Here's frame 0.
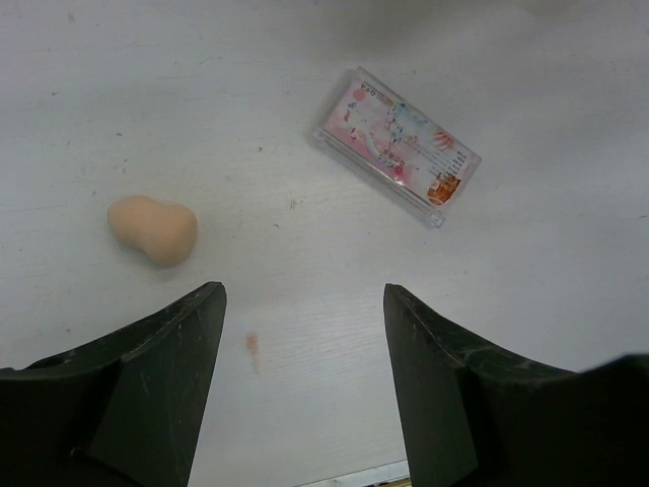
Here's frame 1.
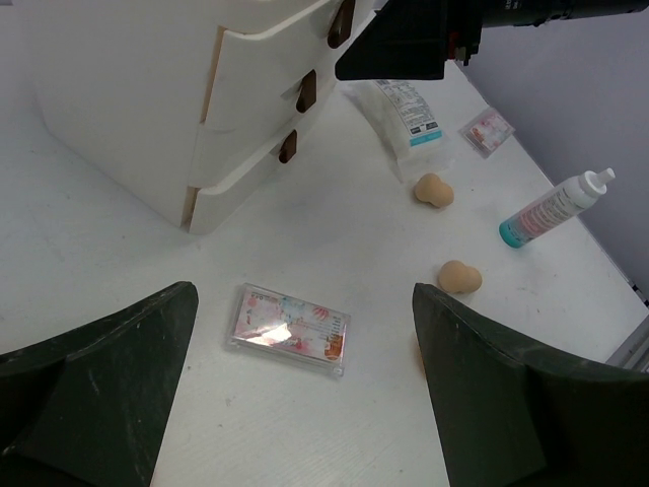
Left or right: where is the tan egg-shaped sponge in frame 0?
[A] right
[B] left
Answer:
B
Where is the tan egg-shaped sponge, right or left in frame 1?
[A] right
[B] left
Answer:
A
